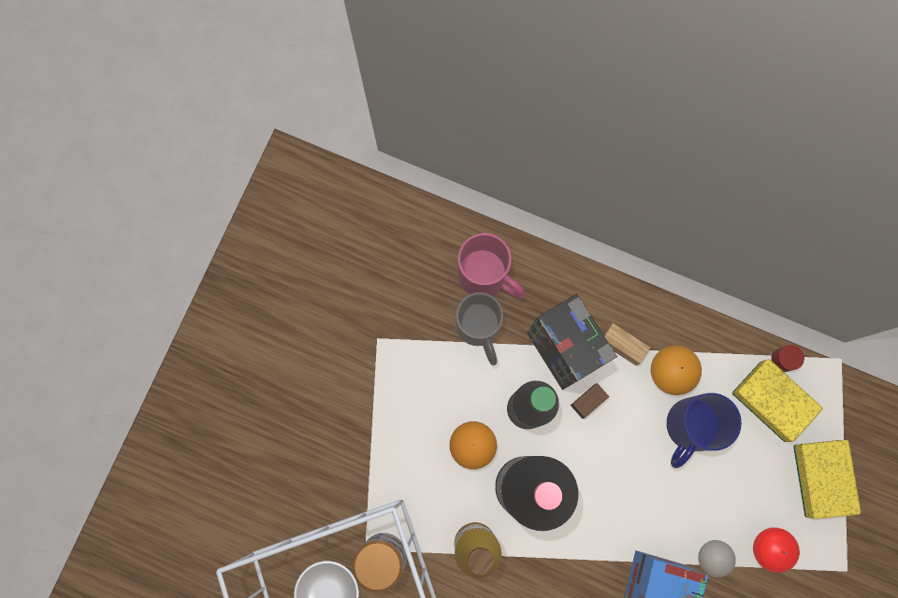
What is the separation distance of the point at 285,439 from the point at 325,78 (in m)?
1.235

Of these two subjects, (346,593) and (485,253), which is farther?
(485,253)

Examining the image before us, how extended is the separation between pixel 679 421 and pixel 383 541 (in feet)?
1.423

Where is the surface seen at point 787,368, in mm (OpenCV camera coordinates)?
(486, 100, 1331)

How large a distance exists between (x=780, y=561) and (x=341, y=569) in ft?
1.982

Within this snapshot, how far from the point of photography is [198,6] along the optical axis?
2.350 metres

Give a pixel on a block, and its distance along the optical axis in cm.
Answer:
(626, 345), 133.6 cm

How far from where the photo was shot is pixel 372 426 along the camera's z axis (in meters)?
1.349

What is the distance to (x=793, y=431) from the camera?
4.313 ft

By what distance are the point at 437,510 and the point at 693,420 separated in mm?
394

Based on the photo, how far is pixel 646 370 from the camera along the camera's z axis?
136.3 cm

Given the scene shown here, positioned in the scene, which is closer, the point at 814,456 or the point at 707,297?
the point at 814,456

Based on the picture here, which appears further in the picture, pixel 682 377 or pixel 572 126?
pixel 572 126

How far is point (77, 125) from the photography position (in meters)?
2.296

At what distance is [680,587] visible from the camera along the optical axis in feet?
3.919

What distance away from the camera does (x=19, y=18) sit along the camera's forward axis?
234.4cm

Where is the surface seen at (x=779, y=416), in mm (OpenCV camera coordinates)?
(470, 167, 1318)

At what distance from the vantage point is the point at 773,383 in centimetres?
132.6

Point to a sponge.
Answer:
(777,401)
